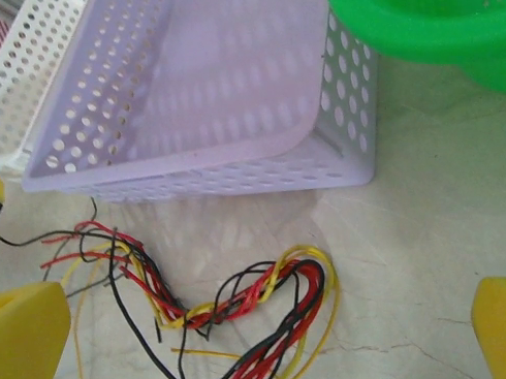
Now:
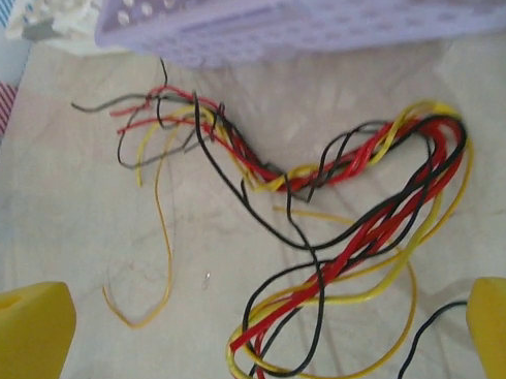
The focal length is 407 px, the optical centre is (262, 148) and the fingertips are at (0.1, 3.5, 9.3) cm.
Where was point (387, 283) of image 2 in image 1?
out of view
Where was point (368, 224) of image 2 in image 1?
[241, 369]
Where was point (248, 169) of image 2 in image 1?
[159, 306]
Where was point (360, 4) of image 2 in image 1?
[237, 169]
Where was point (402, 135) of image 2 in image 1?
[284, 276]
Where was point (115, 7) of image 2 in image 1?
[44, 154]
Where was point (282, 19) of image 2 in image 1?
[179, 177]
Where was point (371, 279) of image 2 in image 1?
out of view
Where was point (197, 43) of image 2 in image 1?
[116, 188]
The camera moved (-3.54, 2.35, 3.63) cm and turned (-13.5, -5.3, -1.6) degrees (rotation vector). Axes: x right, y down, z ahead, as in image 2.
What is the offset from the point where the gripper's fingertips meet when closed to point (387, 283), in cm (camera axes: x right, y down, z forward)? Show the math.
Same point in image 1: out of view, so can't triangulate
Estimated depth ≈ 17.4 cm
Right of the camera = (x − centre x) × depth ÷ focal length = (387 − 262) × 17.4 ÷ 407 = 5.3 cm
Down from the camera = (y − centre y) × depth ÷ focal length = (283 − 148) × 17.4 ÷ 407 = 5.8 cm
Offset = (right, down, depth) − fingertips = (5.3, 5.8, 17.4) − (0.1, 3.5, 9.3) = (5.2, 2.3, 8.1) cm
Between the fingers? no
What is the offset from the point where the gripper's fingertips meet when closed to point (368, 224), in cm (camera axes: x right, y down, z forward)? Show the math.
Same point in image 1: (241, 369)
Lens distortion: small
Corrected for the turn = (241, 369) rotated by (13.5, 5.3, 1.6) degrees = (275, 257)
Parallax in x = 275 − 368 = -93 px
Pixels from centre = 275 − 262 = 13 px
Depth = (focal length × move right − pixels from centre × move ahead) ÷ parallax = (407 × (-3.54) − 13 × 3.63) ÷ (-93) = (-1440.78 − 47.19) ÷ (-93) = -1487.97 ÷ (-93) = 16.0 cm
Right of the camera = (x − centre x) × depth ÷ focal length = (368 − 262) × 16.0 ÷ 407 = 4.2 cm
Down from the camera = (y − centre y) × depth ÷ focal length = (224 − 148) × 16.0 ÷ 407 = 3.0 cm
Offset = (right, down, depth) − fingertips = (4.2, 3.0, 16.0) − (0.1, 3.5, 9.3) = (4.1, -0.5, 6.7) cm
Between the fingers? no
